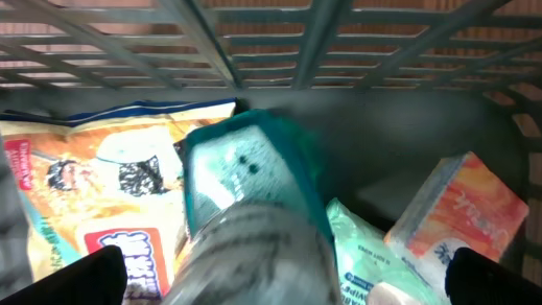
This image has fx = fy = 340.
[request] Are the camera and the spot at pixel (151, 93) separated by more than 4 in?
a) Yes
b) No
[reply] a
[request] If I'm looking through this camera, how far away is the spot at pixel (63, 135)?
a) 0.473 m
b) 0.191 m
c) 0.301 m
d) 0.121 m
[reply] b
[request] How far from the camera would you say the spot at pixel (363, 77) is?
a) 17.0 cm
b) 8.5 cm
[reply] a
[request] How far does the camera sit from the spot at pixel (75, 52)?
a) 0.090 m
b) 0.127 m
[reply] b
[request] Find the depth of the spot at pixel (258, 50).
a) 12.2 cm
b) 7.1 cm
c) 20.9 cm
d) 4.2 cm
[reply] a
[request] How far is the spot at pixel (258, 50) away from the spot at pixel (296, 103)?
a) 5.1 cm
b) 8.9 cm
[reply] b
